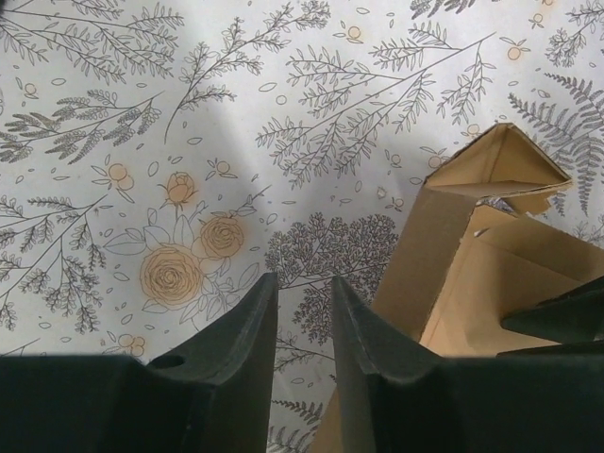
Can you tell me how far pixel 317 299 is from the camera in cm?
26.9

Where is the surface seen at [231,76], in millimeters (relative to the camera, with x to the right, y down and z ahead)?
(-43, -91, 250)

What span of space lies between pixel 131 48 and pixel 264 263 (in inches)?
6.01

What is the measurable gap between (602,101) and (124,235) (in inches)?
13.00

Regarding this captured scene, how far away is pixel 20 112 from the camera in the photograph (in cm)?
24.2

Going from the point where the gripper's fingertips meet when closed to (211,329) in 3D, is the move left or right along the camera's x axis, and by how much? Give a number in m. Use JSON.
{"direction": "left", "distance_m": 0.022}

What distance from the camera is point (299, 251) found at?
0.265m

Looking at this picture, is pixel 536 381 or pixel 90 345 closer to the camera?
pixel 536 381

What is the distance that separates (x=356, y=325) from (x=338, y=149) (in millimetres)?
181

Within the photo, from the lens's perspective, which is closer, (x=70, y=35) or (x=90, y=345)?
(x=70, y=35)

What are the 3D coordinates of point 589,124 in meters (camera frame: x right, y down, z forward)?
(0.198, -0.070, 0.272)

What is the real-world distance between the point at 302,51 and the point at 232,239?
0.125 m

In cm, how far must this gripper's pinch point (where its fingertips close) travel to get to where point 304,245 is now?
11.6

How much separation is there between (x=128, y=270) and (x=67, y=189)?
0.200 feet

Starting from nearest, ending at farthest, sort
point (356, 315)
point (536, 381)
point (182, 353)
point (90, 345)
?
point (536, 381) → point (182, 353) → point (356, 315) → point (90, 345)

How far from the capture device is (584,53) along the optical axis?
0.266m

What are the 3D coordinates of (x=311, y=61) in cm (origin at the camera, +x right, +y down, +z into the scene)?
(0.6, -10.2, 25.3)

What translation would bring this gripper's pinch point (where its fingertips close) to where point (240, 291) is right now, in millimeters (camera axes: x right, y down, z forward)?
(-42, 22, 115)

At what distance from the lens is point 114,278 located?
25.7 cm

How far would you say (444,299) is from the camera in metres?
0.274

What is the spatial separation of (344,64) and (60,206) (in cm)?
19.5

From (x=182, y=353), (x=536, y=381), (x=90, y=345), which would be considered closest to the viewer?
(x=536, y=381)

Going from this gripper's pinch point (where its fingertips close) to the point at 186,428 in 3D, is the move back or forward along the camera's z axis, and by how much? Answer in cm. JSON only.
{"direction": "back", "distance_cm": 9.8}

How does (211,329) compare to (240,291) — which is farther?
(240,291)

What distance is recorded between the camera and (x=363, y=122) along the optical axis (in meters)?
0.259

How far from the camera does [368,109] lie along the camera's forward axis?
25.9 centimetres

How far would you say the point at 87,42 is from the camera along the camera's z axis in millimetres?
241
